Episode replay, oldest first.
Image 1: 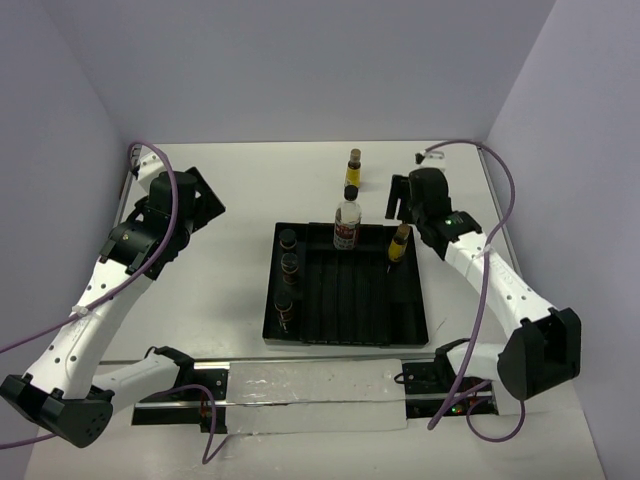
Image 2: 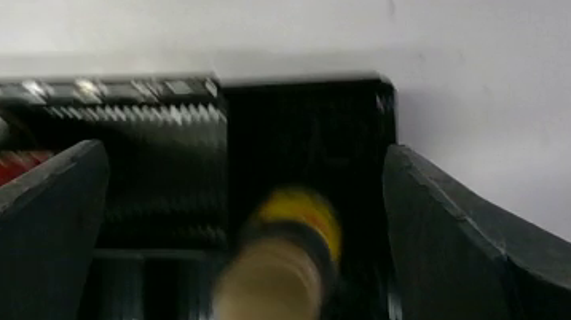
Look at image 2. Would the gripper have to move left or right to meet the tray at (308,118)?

right

